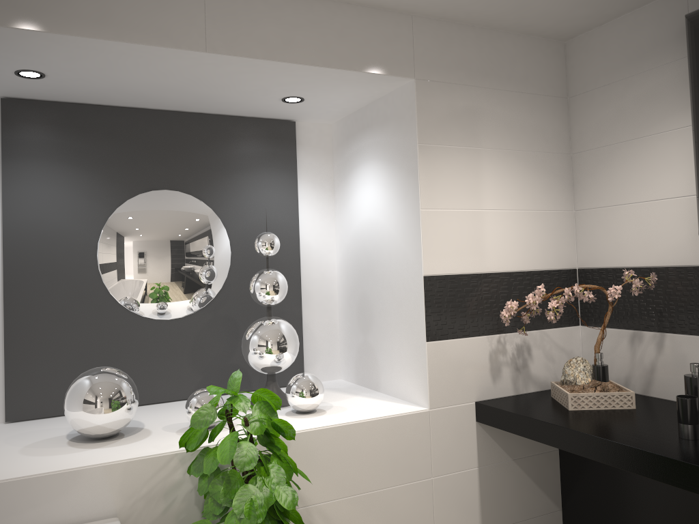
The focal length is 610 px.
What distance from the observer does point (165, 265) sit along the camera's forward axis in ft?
9.26

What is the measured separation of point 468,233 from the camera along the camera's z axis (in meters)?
2.67

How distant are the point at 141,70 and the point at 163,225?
77cm

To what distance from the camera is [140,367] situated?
280 cm

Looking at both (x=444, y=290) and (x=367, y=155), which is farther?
(x=367, y=155)

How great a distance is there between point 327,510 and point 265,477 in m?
0.54

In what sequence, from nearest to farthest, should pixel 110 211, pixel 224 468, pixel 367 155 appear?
pixel 224 468 < pixel 110 211 < pixel 367 155

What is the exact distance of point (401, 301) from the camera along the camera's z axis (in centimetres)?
271

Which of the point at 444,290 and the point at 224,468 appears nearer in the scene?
the point at 224,468

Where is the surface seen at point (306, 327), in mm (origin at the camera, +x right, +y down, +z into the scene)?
(-226, 451, 3209)

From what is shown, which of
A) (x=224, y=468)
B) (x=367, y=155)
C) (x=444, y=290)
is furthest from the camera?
(x=367, y=155)

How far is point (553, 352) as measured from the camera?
285cm

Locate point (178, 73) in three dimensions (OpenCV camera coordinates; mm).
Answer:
(-678, -669, 2398)

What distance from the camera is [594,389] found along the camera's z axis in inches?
96.7

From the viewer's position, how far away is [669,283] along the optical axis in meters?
2.52

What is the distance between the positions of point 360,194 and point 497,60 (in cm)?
91

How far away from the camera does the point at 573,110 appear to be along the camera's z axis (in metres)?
2.96

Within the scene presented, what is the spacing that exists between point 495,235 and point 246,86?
4.21 ft

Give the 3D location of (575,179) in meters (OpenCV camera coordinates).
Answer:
(1.10, -0.31, 2.96)

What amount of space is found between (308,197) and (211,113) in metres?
0.66

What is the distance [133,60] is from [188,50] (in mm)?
237

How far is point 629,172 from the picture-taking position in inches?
106
